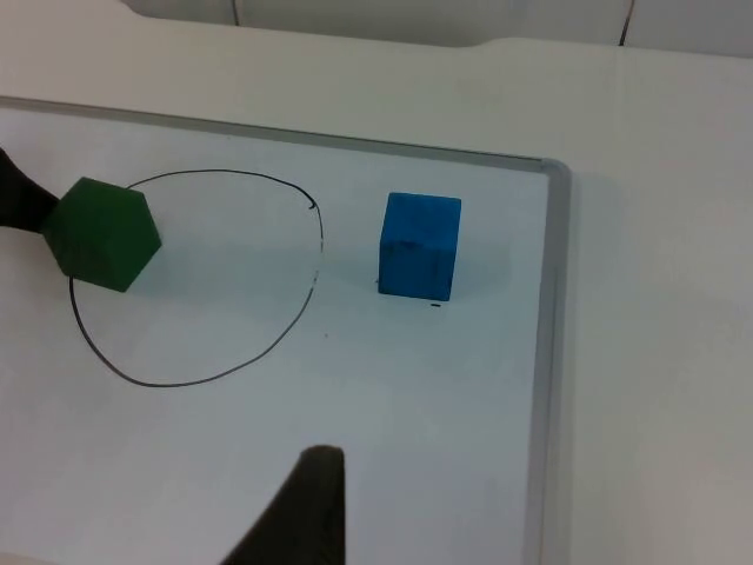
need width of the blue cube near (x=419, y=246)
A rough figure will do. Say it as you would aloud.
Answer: Five centimetres.
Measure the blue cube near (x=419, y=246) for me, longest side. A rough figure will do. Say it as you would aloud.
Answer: Seven centimetres.
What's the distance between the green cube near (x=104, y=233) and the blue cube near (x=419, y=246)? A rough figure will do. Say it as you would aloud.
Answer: Twenty centimetres.
